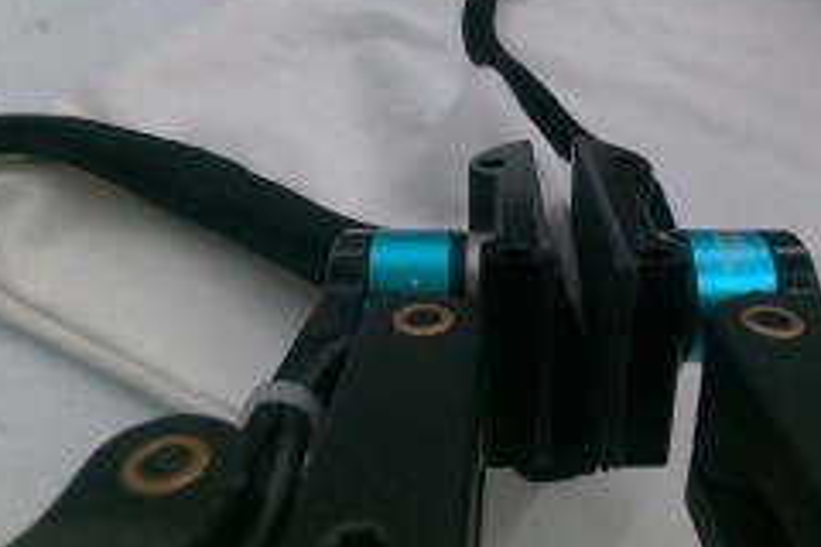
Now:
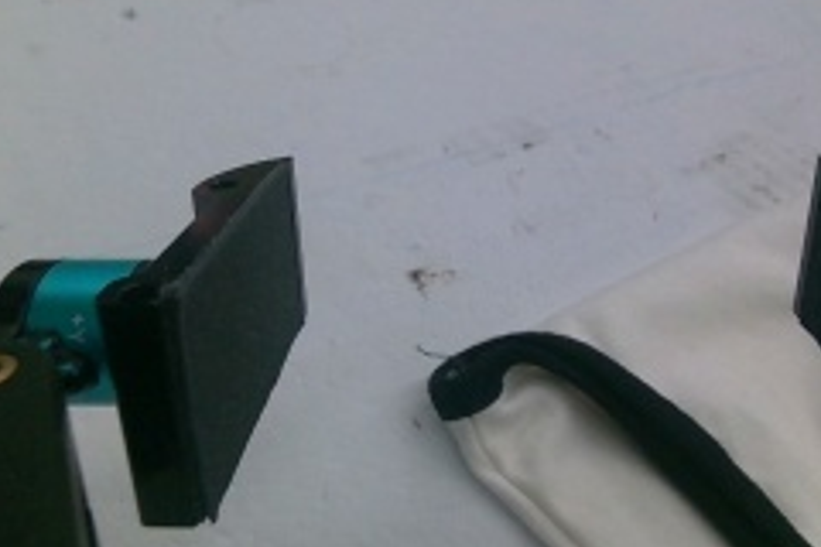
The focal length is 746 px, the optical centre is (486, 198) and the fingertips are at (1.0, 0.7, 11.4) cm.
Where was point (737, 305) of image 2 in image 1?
[274, 45]
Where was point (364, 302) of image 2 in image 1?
out of view
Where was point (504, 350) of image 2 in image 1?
out of view
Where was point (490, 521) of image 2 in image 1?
out of view
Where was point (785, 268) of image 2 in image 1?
out of view
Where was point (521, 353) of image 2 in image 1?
out of view
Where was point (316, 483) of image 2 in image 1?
out of view
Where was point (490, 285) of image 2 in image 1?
out of view
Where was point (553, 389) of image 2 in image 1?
[30, 173]
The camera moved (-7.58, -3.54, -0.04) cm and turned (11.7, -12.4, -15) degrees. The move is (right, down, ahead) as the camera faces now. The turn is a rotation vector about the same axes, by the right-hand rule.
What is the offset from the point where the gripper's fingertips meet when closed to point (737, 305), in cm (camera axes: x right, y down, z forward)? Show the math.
Same point in image 1: (274, 45)
Lens distortion: small
Corrected for the turn = (274, 45) rotated by (-11.7, 12.4, 15) degrees = (467, 175)
Shift in x = 467 - 737 = -270 px
Pixels from centre = 467 - 486 = -19 px
Depth = (focal length * move right - pixels from centre * move ahead) / shift = (746 * (-7.58) - (-19) * (-0.04)) / (-270) = (-5654.68 - 0.76) / (-270) = -5655.44 / (-270) = 20.9 cm
Right of the camera = (x - centre x) * depth / focal length = (737 - 486) * 20.9 / 746 = 7.0 cm
Down from the camera = (y - centre y) * depth / focal length = (305 - 198) * 20.9 / 746 = 3.0 cm
From the fingertips = (right, down, depth) - fingertips = (7.0, 3.0, 20.9) - (1.0, 0.7, 11.4) = (6.0, 2.3, 9.5) cm
Between the fingers? no
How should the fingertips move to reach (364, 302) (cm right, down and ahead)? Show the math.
Same point in image 1: out of view, so can't triangulate
Estimated depth: about 19.0 cm
Right of the camera = (x - centre x) * depth / focal length = (364 - 486) * 19.0 / 746 = -3.1 cm
Down from the camera = (y - centre y) * depth / focal length = (302 - 198) * 19.0 / 746 = 2.6 cm
From the fingertips = (right, down, depth) - fingertips = (-3.1, 2.6, 19.0) - (1.0, 0.7, 11.4) = (-4.1, 1.9, 7.6) cm
Between the fingers? no
